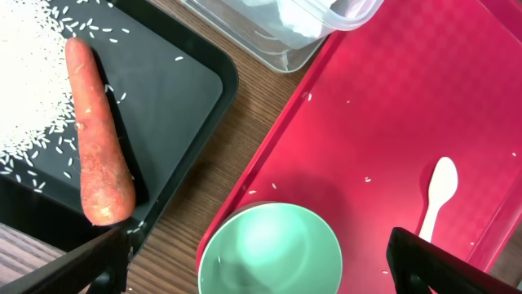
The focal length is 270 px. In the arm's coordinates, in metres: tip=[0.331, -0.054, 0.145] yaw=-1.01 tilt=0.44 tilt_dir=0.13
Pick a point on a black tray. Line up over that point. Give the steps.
Black tray: at (180, 91)
Going straight down, the gripper lands at: (227, 172)
Offset right in the image ≈ -0.042 m
Offset up in the image ≈ 0.075 m
Image right, in the arm's axes = (cos(yaw), sin(yaw)) = (cos(-1.01), sin(-1.01)) = (0.532, -0.847)
Image up, in the arm's axes = (-sin(yaw), cos(yaw)) = (0.847, 0.532)
Move = offset right × image right + offset up × image up = -0.042 × (0.532, -0.847) + 0.075 × (0.847, 0.532) = (0.041, 0.075) m
New position = tip + move = (0.331, -0.054) + (0.041, 0.075) = (0.372, 0.021) m
Length of the move = √(0.041² + 0.075²) = 0.085 m
Lined up before moving (within 0.02 m)? 0.085 ≥ 0.02, so no
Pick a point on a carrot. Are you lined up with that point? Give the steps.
Carrot: at (108, 186)
Going straight down, the gripper lands at: (227, 172)
Offset right in the image ≈ -0.093 m
Offset up in the image ≈ -0.003 m
Image right, in the arm's axes = (cos(yaw), sin(yaw)) = (cos(-1.01), sin(-1.01)) = (0.532, -0.847)
Image up, in the arm's axes = (-sin(yaw), cos(yaw)) = (0.847, 0.532)
Move = offset right × image right + offset up × image up = -0.093 × (0.532, -0.847) + (-0.003) × (0.847, 0.532) = (-0.052, 0.077) m
New position = tip + move = (0.331, -0.054) + (-0.052, 0.077) = (0.279, 0.023) m
Length of the move = √((-0.052)² + 0.077²) = 0.093 m
Lined up (within 0.02 m)? 0.093 ≥ 0.02, so no
